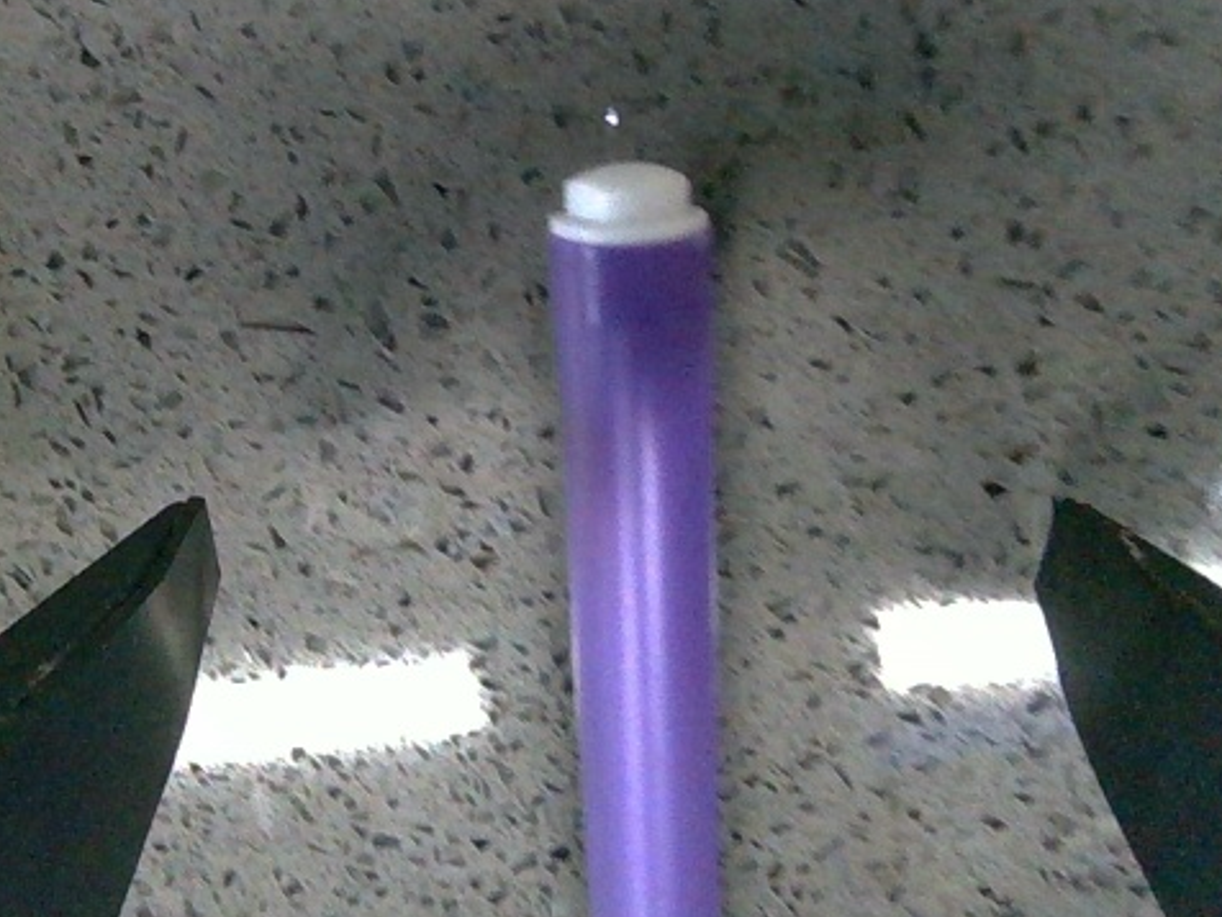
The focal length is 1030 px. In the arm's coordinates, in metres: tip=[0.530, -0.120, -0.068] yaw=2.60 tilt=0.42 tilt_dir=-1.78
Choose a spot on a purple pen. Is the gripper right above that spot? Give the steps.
Purple pen: at (632, 232)
Where the gripper would land: (611, 537)
Error right in the image ~ 0.002 m
Error up in the image ~ 0.030 m
Image right, in the arm's axes = (cos(yaw), sin(yaw)) = (cos(2.60), sin(2.60)) = (-0.857, 0.516)
Image up, in the arm's axes = (-sin(yaw), cos(yaw)) = (-0.516, -0.857)
Move = error right * image right + error up * image up = 0.002 * (-0.857, 0.516) + 0.030 * (-0.516, -0.857) = (-0.017, -0.025) m
New position = tip + move = (0.530, -0.120) + (-0.017, -0.025) = (0.513, -0.145) m
Length of the move = sqrt((-0.017)**2 + (-0.025)**2) = 0.030 m
Lined up (within 0.02 m)? 0.030 >= 0.02, so no
